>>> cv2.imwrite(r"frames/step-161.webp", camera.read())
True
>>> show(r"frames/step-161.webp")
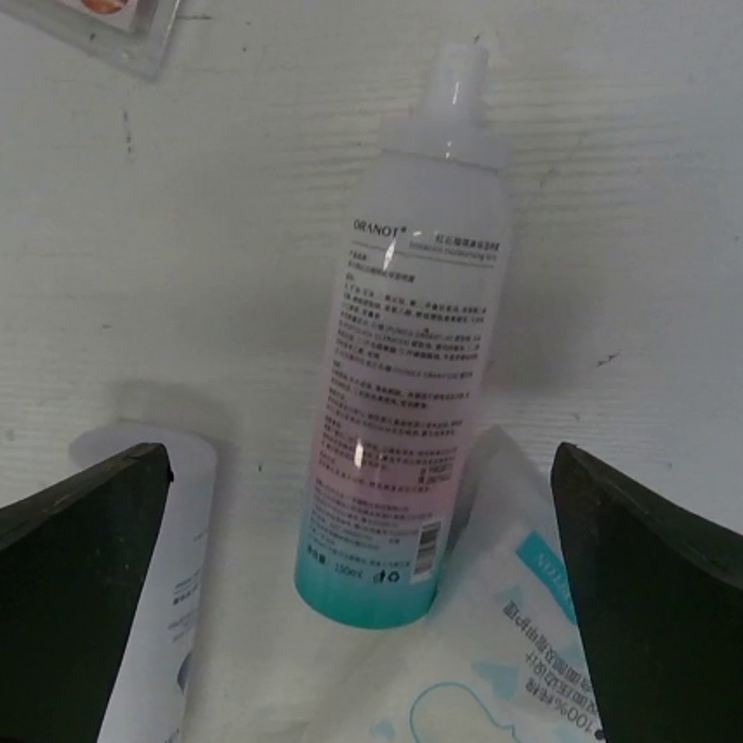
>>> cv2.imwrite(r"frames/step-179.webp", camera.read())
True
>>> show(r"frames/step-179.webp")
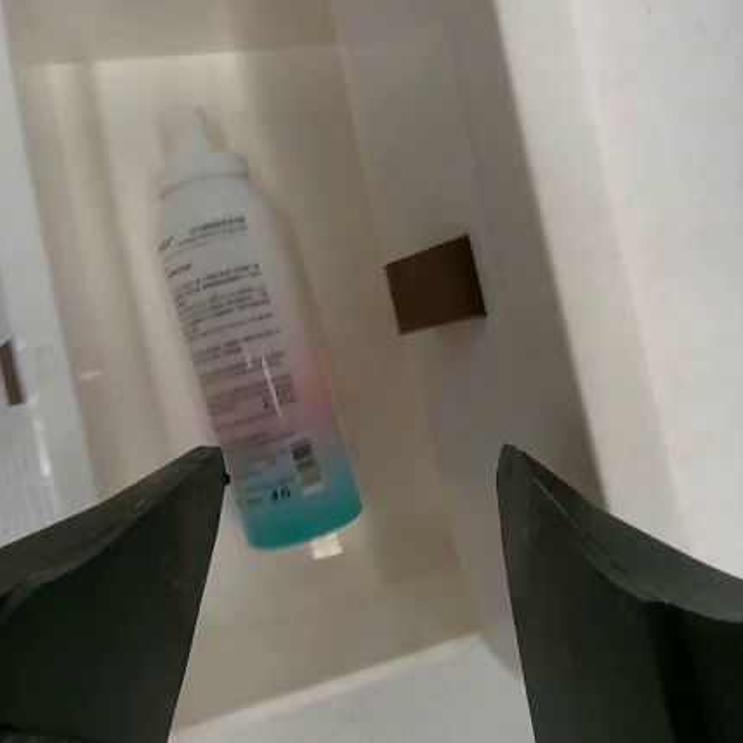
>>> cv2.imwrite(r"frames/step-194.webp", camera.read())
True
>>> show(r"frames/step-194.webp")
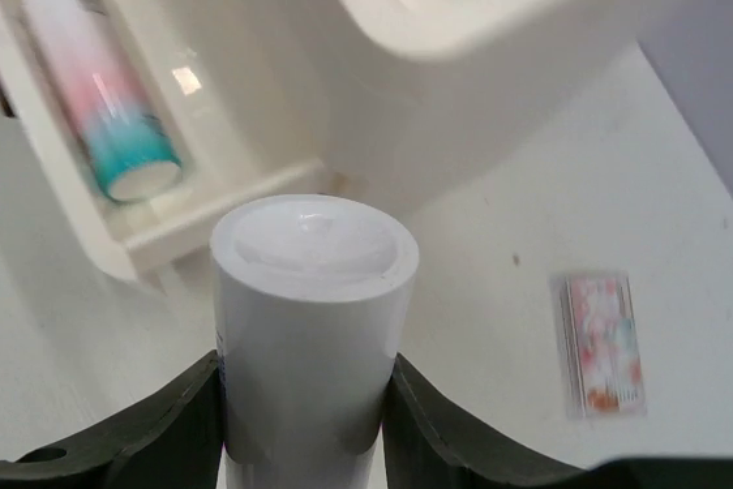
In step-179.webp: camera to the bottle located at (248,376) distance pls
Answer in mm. 238
